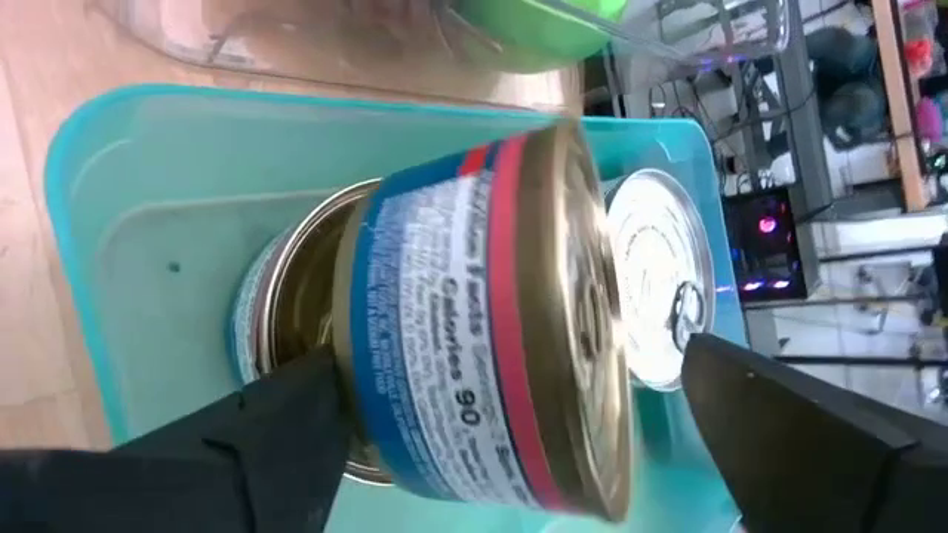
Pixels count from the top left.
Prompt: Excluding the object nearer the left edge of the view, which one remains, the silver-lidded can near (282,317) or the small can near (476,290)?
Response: the small can

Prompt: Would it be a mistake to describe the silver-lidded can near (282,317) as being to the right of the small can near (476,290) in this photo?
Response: yes

